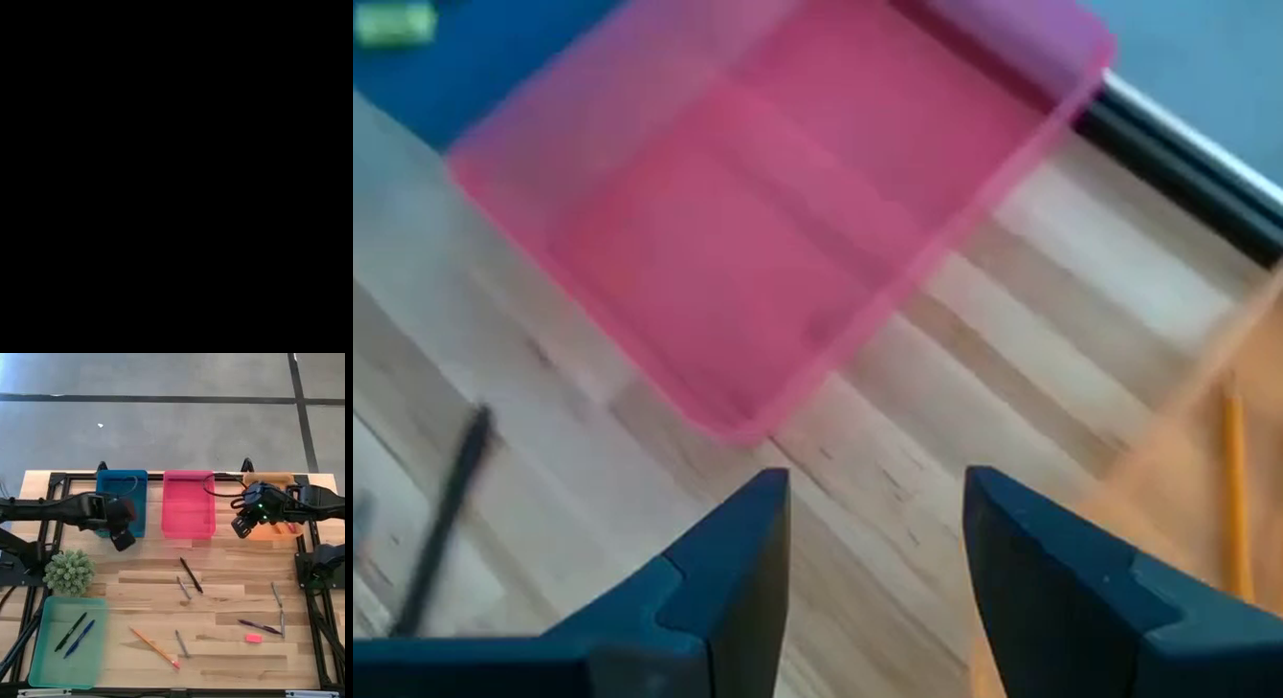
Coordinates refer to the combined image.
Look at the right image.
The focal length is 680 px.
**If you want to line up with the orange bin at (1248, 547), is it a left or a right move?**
right

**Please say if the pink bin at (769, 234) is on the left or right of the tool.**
left

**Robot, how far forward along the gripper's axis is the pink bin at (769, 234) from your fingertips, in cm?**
26.4

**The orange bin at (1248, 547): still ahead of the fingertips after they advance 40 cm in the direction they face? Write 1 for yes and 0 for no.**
0

